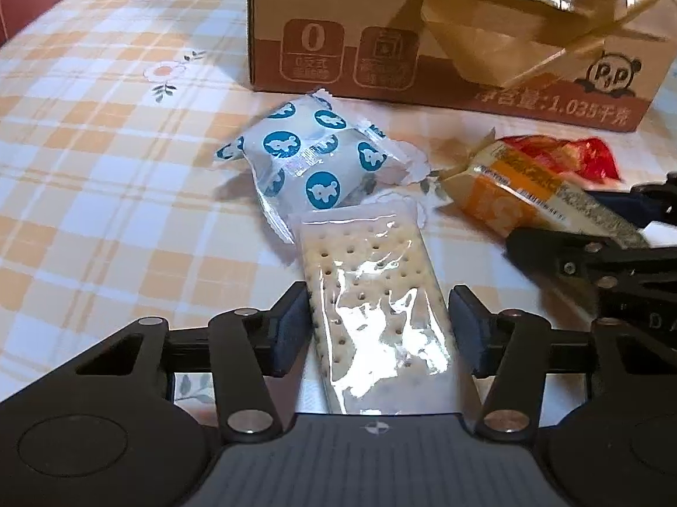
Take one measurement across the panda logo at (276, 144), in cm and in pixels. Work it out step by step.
Real size ~ 1.6 cm
Endpoints: (263, 144), (300, 144)
Apparent size = 300 - 263 = 37 px
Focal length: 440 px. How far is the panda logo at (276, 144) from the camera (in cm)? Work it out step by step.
Depth = focal length * real size / apparent size = 440 * 1.6 / 37 = 19.0 cm
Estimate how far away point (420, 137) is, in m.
0.258
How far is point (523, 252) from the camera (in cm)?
18.7
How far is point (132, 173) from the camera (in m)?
0.202
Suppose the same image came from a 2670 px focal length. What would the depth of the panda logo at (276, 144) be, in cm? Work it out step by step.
Depth = focal length * real size / apparent size = 2670 * 1.6 / 37 = 115.5 cm
